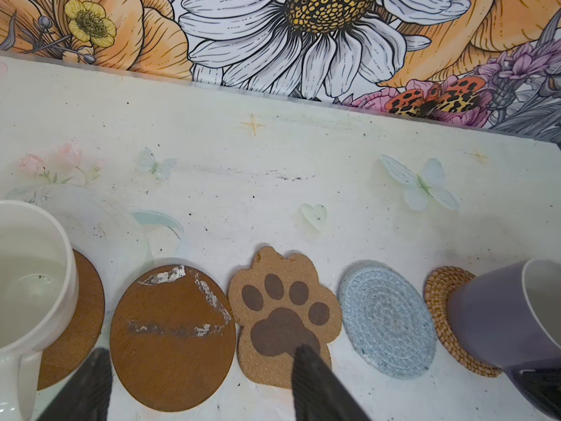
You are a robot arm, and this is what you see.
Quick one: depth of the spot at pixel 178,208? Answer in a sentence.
From the lens, the spot at pixel 178,208 is about 32.5 centimeters away.

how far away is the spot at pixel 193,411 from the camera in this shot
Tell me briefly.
The spot at pixel 193,411 sits 25.8 centimeters from the camera.

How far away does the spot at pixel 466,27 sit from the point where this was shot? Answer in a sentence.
The spot at pixel 466,27 is at a depth of 45.8 centimeters.

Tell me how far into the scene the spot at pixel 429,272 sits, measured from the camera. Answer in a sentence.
The spot at pixel 429,272 appears at a camera distance of 43.1 centimeters.

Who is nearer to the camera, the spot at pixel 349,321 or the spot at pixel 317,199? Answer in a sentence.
Between the spot at pixel 317,199 and the spot at pixel 349,321, the nearer to the camera turns out to be the spot at pixel 349,321.

